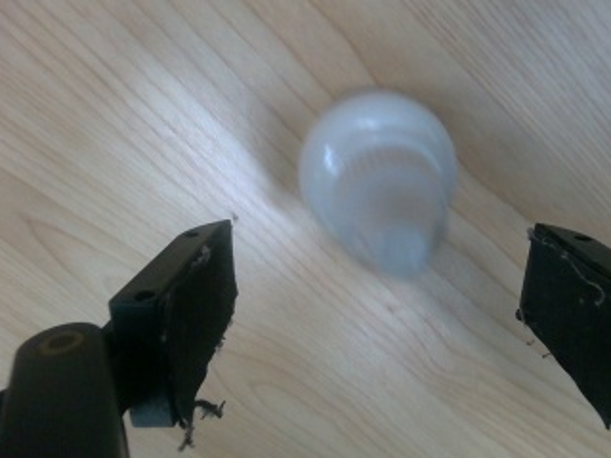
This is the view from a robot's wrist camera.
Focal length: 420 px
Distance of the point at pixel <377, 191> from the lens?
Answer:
12.5 centimetres
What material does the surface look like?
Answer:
Wood
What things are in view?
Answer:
A whitish, translucent bottle-like object with a narrow tip, and two black gripper fingers with bits of dark debris on them.
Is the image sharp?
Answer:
No, the image is somewhat soft and blurry, especially on the pale object in the middle.
